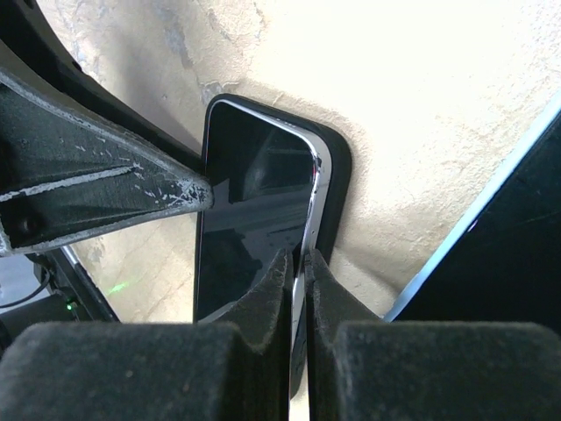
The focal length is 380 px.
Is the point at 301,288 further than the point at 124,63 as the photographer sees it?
No

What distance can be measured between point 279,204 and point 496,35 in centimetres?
9.2

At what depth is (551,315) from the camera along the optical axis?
0.097 metres

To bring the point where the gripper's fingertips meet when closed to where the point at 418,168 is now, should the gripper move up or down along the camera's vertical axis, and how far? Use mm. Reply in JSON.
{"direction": "up", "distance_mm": 32}

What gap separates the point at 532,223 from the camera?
0.313 feet

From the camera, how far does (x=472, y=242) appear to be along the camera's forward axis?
0.107 m

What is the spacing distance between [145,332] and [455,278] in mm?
102

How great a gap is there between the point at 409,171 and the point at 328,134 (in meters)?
0.033

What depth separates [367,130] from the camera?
13.4 cm

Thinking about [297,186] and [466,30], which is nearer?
[466,30]

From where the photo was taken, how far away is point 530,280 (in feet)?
0.324

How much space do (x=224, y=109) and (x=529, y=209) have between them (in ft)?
0.401

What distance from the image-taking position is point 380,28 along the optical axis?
12.2 cm

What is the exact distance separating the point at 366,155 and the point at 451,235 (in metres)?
0.043

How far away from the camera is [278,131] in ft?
0.481

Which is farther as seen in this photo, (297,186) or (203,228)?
(203,228)

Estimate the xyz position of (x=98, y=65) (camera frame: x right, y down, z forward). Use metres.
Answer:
(-0.117, -0.094, 0.253)

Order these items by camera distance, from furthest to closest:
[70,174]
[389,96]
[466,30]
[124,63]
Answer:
[124,63]
[70,174]
[389,96]
[466,30]

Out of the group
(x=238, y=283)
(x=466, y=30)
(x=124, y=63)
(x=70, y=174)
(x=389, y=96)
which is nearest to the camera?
(x=466, y=30)

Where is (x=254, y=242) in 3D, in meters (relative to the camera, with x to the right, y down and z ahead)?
(-0.011, 0.014, 0.169)

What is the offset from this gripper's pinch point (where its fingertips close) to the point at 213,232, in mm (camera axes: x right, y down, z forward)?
(-40, -7, 41)

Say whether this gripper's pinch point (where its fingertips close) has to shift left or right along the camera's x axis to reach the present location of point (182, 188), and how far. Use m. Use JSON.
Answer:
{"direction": "left", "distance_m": 0.048}

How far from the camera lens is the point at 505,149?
106 millimetres

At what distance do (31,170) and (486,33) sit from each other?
0.163 m

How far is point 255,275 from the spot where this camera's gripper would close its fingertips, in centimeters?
3.2

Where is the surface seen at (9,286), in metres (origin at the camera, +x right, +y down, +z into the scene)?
(-0.395, 0.111, 0.572)

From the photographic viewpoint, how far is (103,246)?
32.6 centimetres
